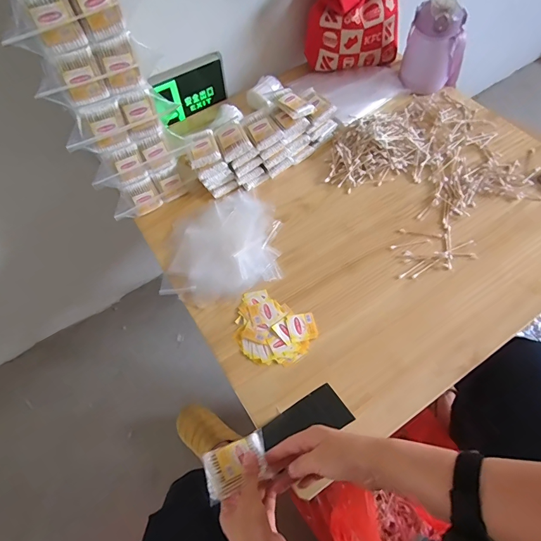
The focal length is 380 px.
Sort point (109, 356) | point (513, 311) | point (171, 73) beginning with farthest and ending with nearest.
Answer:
point (109, 356)
point (171, 73)
point (513, 311)

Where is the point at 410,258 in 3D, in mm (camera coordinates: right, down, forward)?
(241, -20, 647)

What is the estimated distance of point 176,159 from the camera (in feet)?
2.312

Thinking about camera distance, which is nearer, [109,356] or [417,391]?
[417,391]

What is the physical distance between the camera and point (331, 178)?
2.466ft

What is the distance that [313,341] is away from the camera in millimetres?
590

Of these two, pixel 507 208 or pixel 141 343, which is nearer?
pixel 507 208

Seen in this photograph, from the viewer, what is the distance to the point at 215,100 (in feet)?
2.942

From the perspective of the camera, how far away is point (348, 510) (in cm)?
64.5

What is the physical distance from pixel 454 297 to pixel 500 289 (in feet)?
0.261

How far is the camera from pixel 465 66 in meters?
2.370

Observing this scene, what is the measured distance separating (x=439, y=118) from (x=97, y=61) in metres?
0.675

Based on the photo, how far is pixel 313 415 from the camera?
0.537m

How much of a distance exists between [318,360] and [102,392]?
0.779 meters

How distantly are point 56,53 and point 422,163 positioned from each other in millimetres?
644

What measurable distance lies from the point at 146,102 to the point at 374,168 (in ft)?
1.428

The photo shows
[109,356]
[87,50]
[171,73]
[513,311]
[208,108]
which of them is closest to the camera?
[87,50]

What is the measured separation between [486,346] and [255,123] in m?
0.558

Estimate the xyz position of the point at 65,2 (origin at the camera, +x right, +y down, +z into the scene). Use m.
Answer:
(-0.255, -0.332, 0.466)

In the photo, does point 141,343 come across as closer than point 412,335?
No

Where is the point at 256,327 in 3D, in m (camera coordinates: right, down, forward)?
(-0.022, 0.091, 0.603)

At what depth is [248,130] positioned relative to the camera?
2.365ft

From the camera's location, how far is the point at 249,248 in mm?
658
